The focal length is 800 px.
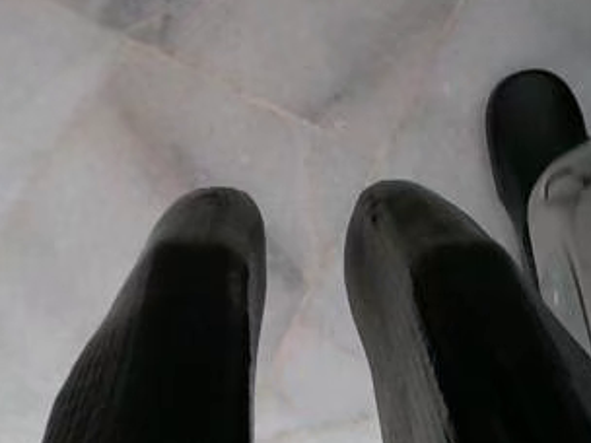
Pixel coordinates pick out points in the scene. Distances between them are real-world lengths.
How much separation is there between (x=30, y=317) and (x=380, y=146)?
364 mm

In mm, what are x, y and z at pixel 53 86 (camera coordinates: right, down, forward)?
(-229, -128, 730)

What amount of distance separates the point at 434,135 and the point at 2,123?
40.5 cm

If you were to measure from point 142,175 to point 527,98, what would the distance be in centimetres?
33.8

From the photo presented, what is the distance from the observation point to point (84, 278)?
0.730m

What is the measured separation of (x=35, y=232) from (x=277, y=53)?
0.283 m

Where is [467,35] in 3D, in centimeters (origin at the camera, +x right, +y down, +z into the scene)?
(14.3, -15.5, 65.7)

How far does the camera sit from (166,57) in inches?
27.83

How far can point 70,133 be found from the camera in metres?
0.728

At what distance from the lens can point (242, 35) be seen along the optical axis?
0.693 meters

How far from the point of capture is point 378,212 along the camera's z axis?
96mm

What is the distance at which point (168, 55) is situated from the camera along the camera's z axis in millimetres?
707

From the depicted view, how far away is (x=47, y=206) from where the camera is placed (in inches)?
28.92

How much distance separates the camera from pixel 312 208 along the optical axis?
686 millimetres

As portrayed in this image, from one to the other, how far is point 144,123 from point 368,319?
25.15 inches

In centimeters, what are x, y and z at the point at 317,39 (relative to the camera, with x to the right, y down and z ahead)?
(1.9, -15.8, 68.0)

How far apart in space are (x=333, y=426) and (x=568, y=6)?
39.9cm

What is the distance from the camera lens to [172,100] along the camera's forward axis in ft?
2.321
